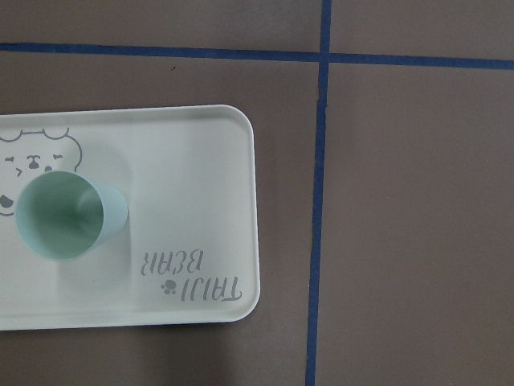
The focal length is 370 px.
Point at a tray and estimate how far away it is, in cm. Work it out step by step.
Pixel: (181, 264)
Endpoints: (122, 110), (130, 324)
Size in pixels = sqrt((130 - 122)^2 + (324 - 110)^2) = 214 px
Real size ≈ 22.3 cm
Depth = focal length * real size / size in pixels = 370 * 22.3 / 214 = 38.6 cm
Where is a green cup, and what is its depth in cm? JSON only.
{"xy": [68, 212], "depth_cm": 37.7}
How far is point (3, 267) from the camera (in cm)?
39.0
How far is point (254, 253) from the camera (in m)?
0.388
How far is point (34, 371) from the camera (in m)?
0.388
